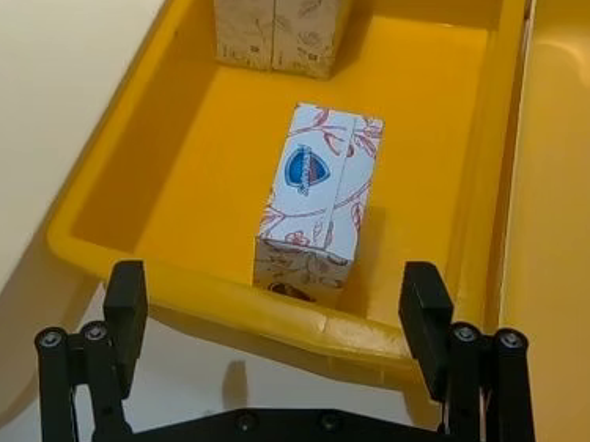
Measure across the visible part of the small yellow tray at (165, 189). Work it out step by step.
Actual size ≈ 17.8 cm
Opposite edges: (107, 113), (501, 162)
Size in pixels = √((501 - 107)² + (162 - 113)²) = 397 px
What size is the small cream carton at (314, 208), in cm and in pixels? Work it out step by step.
Actual size ≈ 7.5 cm
Opposite edges: (292, 294), (340, 112)
Size in pixels = √((340 - 292)² + (294 - 112)²) = 188 px
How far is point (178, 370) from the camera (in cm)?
30.1
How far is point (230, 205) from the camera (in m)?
0.342
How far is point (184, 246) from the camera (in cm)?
33.3
